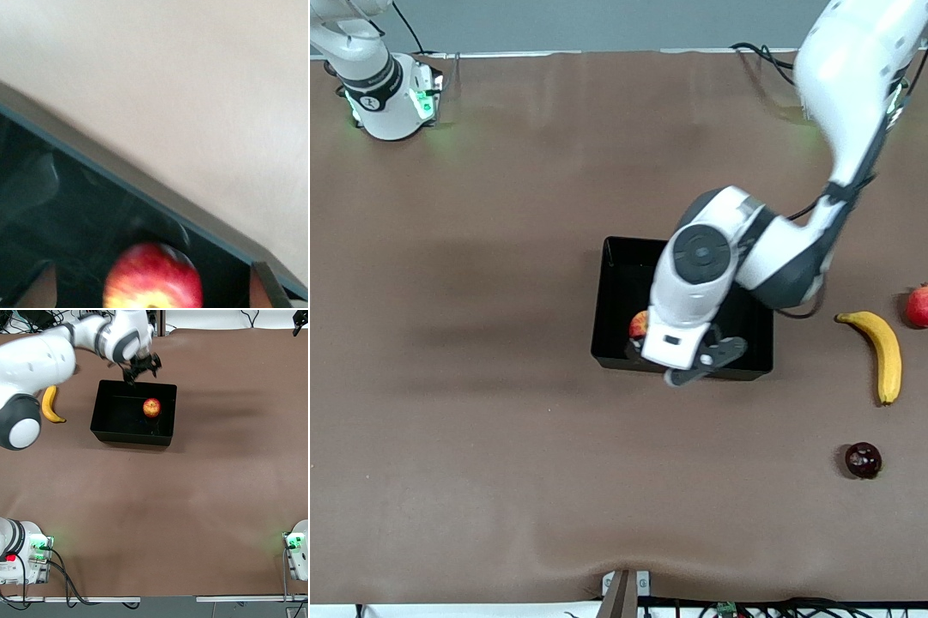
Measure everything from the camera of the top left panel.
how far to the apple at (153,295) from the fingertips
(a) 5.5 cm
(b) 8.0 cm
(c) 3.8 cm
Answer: (b) 8.0 cm
